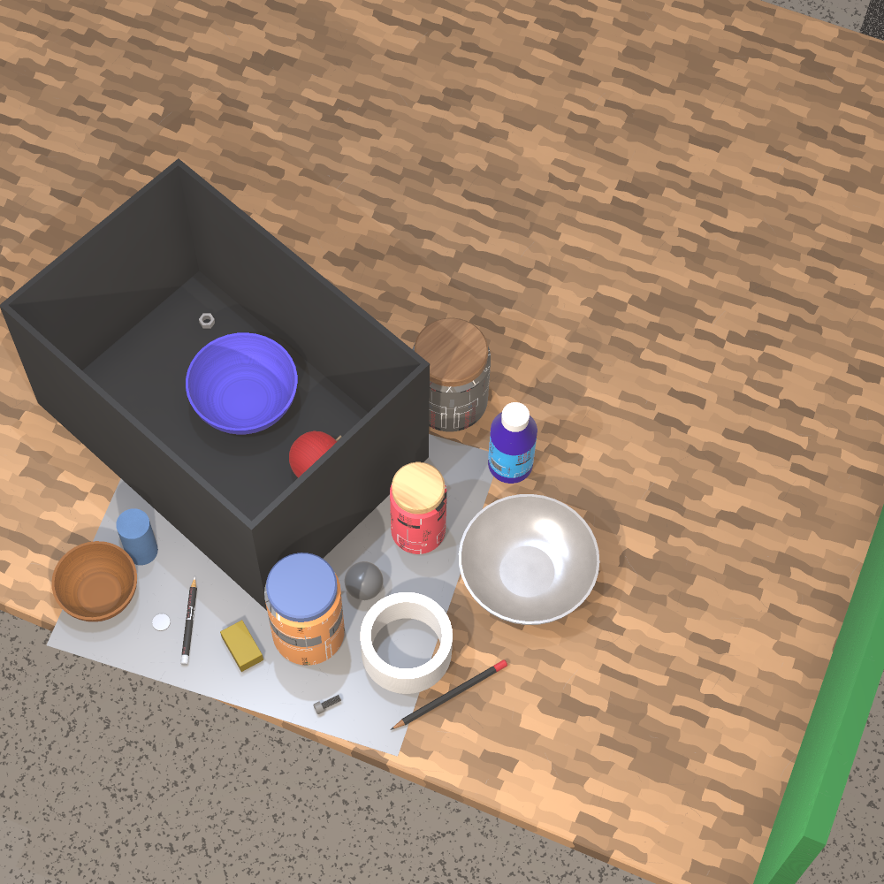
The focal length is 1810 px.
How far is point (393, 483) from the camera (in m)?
1.937
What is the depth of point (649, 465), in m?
2.086
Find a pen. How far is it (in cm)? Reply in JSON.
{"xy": [188, 623], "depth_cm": 198.3}
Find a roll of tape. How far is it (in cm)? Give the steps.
Pixel: (405, 610)
Edge pixels: (406, 592), (406, 693)
Apparent size = 693 - 592 = 101 px
Real size ≈ 10.8 cm
Distance = focal length × real size / apparent size = 1810 × 10.8 / 101 = 193.5 cm
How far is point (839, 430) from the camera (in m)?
2.110
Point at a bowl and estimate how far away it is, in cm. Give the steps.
Pixel: (95, 581)
Edge pixels: (64, 611), (124, 551)
Apparent size = √((124 - 64)² + (611 - 551)²) = 85 px
Real size ≈ 9.1 cm
Distance = focal length × real size / apparent size = 1810 × 9.1 / 85 = 193.8 cm
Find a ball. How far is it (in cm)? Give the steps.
Pixel: (363, 581)
Edge pixels: (345, 580), (383, 580)
Apparent size = 383 - 345 = 38 px
Real size ≈ 4.1 cm
Distance = focal length × real size / apparent size = 1810 × 4.1 / 38 = 195.3 cm
